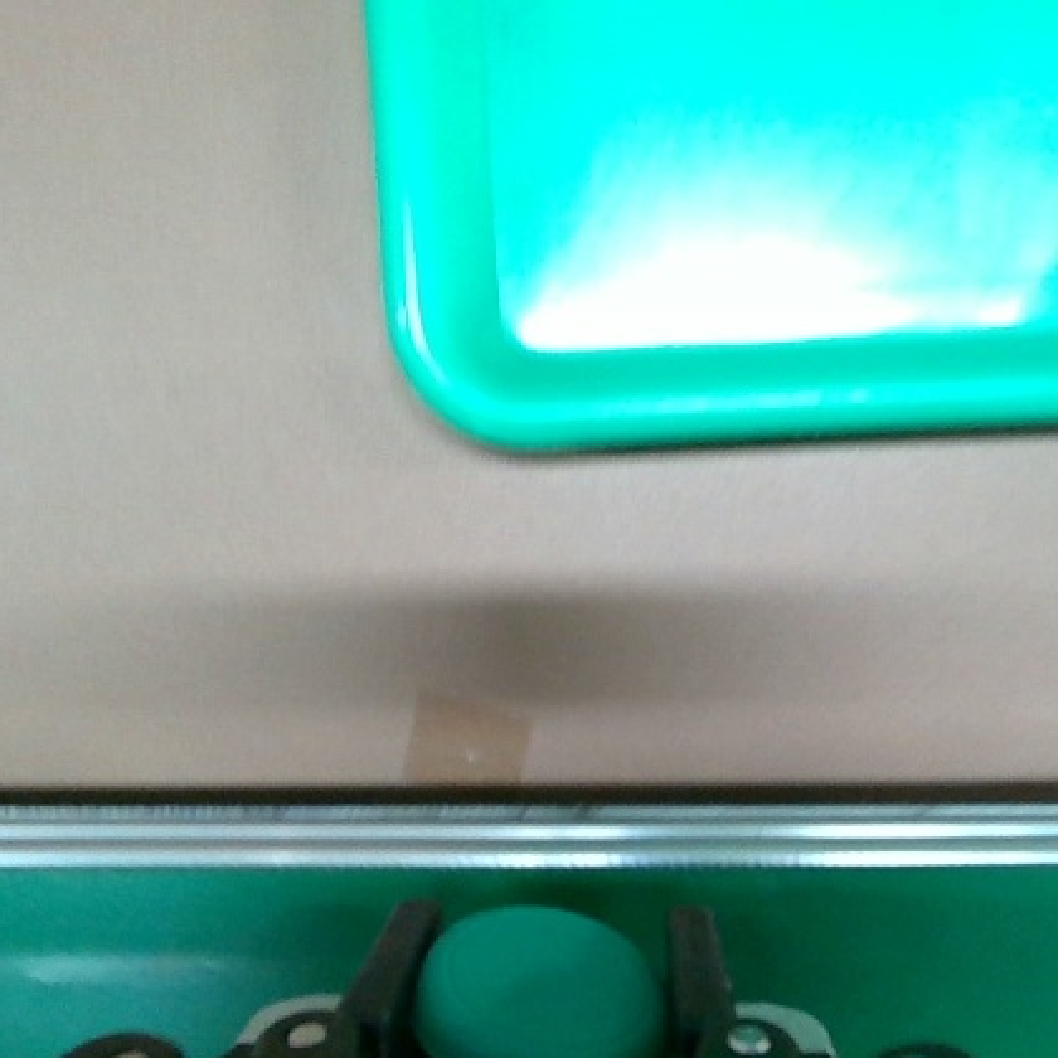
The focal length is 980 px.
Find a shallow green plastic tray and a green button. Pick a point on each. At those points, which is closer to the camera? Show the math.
Shallow green plastic tray: pixel (681, 220), depth: about 22.4 cm
Green button: pixel (542, 1013), depth: about 12.8 cm
Comparison: 12.8 < 22.4
Answer: green button
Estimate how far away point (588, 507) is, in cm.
23.4
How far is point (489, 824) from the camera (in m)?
0.187
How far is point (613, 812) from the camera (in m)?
0.195
